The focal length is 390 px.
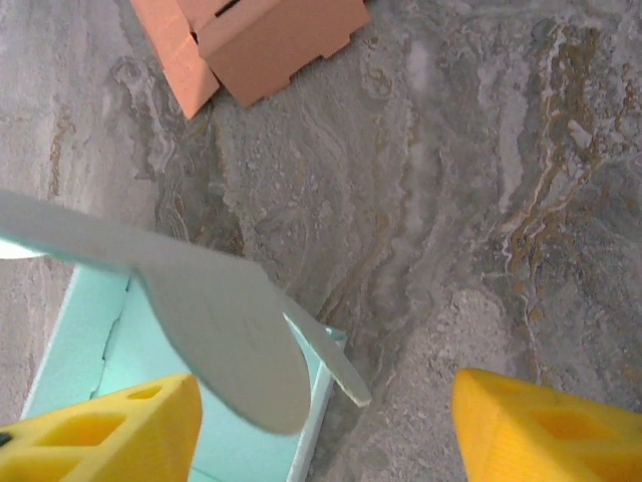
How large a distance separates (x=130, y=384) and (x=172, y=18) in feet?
0.805

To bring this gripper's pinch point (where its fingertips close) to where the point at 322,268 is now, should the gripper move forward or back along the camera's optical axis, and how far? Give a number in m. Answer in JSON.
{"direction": "forward", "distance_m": 0.134}

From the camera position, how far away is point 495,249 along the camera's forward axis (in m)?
0.207

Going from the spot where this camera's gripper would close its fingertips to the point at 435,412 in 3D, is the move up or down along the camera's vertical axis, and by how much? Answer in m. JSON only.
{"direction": "down", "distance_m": 0.052}

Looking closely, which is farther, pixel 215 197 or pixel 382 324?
pixel 215 197

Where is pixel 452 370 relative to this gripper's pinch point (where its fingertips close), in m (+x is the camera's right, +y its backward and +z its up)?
(0.066, -0.108, -0.031)

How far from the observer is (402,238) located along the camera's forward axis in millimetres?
219

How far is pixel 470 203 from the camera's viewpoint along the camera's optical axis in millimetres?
214

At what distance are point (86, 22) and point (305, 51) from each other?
197mm

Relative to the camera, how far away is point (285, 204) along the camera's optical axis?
0.787 ft

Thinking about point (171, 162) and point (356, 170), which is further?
point (171, 162)

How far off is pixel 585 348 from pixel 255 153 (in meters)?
0.212

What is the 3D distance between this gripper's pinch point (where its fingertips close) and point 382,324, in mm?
125

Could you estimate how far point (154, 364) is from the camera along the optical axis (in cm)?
23.9

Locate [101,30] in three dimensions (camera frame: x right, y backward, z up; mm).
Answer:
(-172, -303, 165)

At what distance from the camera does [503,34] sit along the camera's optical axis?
0.226 m

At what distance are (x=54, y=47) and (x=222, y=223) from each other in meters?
0.219

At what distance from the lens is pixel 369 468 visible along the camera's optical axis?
202mm

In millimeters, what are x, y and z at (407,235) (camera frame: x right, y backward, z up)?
(48, -219, 3)

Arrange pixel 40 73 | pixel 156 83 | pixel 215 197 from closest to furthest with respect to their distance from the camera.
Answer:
1. pixel 215 197
2. pixel 156 83
3. pixel 40 73

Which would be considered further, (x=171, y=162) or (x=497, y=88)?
(x=171, y=162)

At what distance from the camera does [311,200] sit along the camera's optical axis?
23.6 centimetres

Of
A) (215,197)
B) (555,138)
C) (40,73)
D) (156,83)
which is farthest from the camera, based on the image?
(40,73)

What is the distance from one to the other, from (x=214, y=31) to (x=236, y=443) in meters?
0.246

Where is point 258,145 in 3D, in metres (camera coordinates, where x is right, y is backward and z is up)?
(-0.041, -0.252, 0.062)

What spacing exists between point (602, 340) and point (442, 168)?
0.384 ft

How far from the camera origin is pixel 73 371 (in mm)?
224
